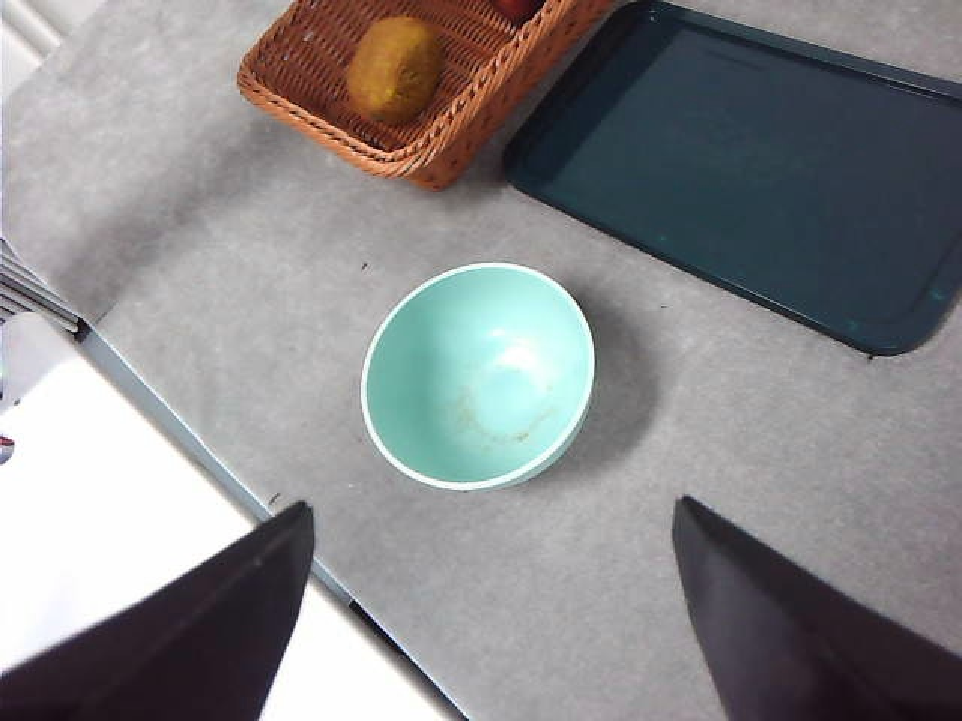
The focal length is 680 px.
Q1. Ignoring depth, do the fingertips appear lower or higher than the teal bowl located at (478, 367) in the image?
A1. Lower.

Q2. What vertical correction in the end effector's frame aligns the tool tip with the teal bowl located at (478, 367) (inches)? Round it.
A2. Down: 3 in.

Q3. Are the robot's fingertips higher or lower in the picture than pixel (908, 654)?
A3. Higher.

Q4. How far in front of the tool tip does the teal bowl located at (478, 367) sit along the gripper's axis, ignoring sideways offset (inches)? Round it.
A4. 10 in.

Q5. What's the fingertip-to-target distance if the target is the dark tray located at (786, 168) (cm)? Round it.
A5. 34 cm.

